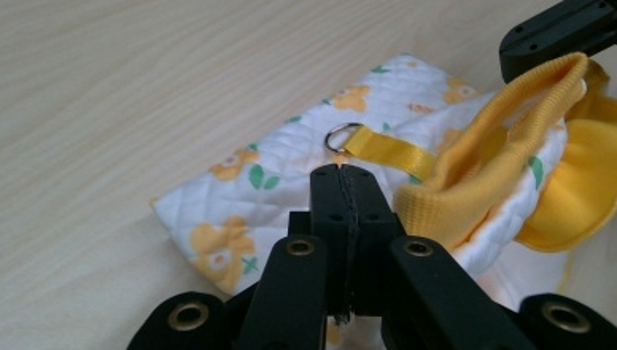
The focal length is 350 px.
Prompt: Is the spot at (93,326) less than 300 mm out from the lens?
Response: yes

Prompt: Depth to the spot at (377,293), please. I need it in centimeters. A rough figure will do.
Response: 8 cm

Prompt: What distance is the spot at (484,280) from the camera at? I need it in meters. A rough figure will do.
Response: 0.18 m

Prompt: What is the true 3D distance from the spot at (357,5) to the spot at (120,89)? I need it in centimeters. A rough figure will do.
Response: 21 cm

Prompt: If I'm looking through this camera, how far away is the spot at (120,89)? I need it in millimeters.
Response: 215 mm

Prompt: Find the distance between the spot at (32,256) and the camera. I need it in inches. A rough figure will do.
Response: 6 in

